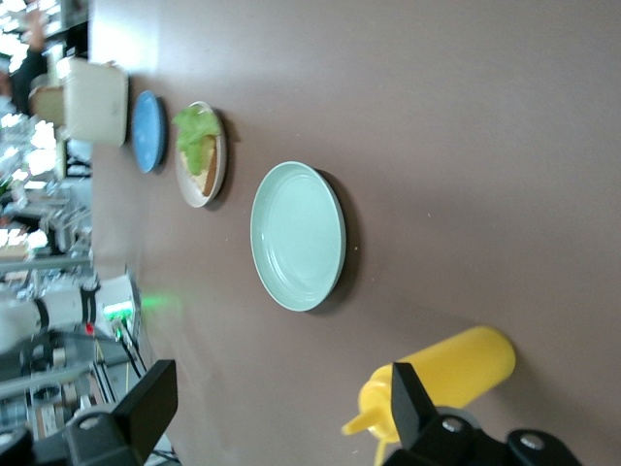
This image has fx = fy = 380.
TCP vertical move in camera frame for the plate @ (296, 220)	up
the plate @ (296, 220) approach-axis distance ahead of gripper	366 mm
